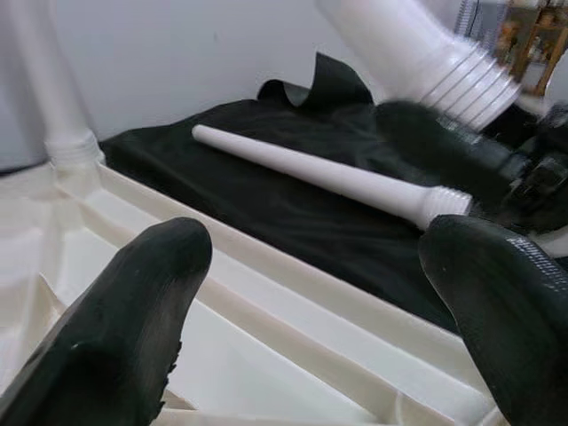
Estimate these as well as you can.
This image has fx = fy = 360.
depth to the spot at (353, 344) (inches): 9
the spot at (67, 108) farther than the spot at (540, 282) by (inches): 11
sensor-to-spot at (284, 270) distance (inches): 11
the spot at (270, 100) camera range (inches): 27
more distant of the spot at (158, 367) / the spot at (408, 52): spot at (408, 52)
